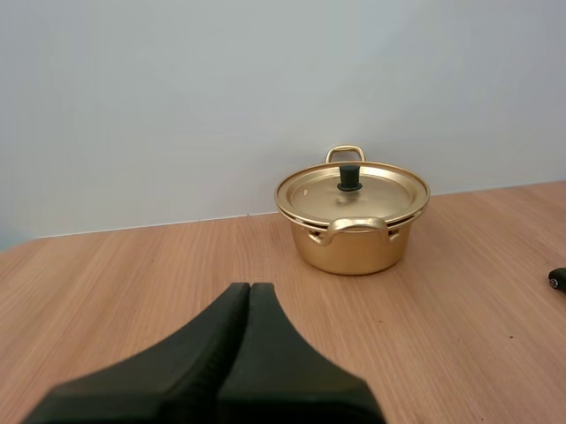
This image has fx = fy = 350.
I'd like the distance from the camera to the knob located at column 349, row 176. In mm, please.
Somewhere near 374 millimeters.
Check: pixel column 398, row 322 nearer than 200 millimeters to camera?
Nope
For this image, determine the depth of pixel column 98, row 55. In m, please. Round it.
Around 0.40 meters.
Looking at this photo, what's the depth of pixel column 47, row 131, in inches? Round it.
The depth is 17 inches.
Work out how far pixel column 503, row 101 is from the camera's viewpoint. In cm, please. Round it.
47 centimeters, roughly.
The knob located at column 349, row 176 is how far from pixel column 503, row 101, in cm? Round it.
Straight line: 27 centimeters.
